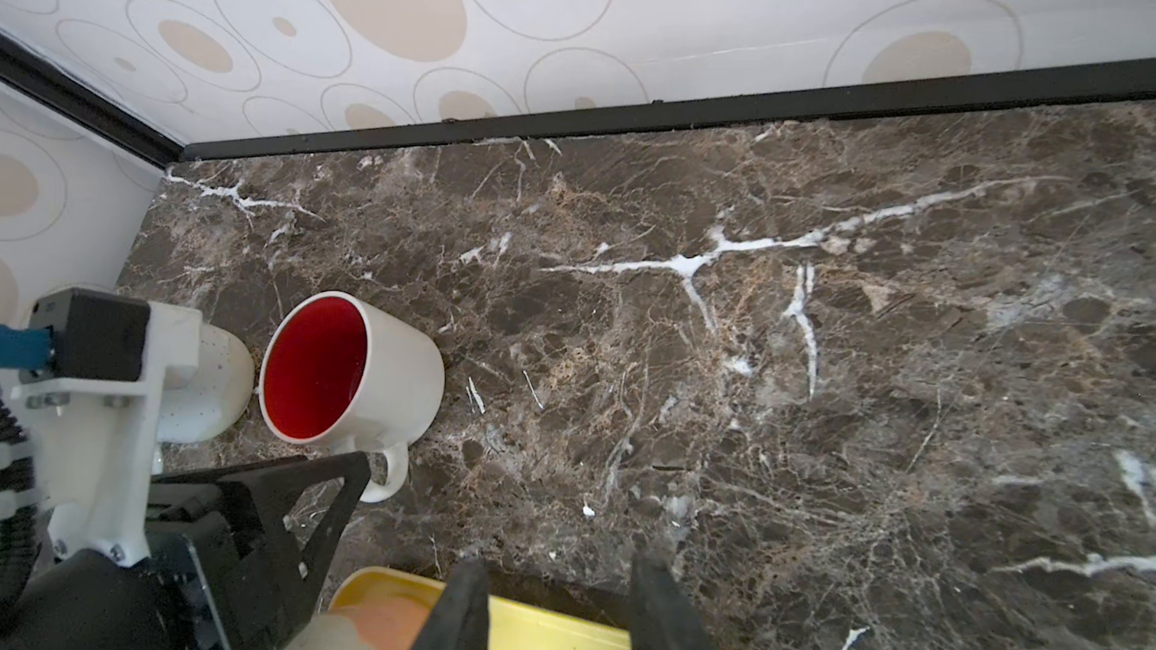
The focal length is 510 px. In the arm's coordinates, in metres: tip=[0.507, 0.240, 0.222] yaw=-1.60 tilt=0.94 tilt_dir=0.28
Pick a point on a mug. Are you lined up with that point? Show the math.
Mug: at (353, 413)
Spot straight below the gripper: (703, 548)
Error right in the image ≈ -0.171 m
Error up in the image ≈ 0.064 m
Image right, in the arm's axes = (cos(yaw), sin(yaw)) = (cos(-1.60), sin(-1.60)) = (-0.029, -1.000)
Image up, in the arm's axes = (-sin(yaw), cos(yaw)) = (1.000, -0.029)
Move = error right × image right + error up × image up = -0.171 × (-0.029, -1.000) + 0.064 × (1.000, -0.029) = (0.069, 0.169) m
Target = tip + move = (0.507, 0.240) + (0.069, 0.169) = (0.576, 0.409) m
Distance to move = √(0.069² + 0.169²) = 0.183 m
Lined up (within 0.02 m)? 0.183 ≥ 0.02, so no
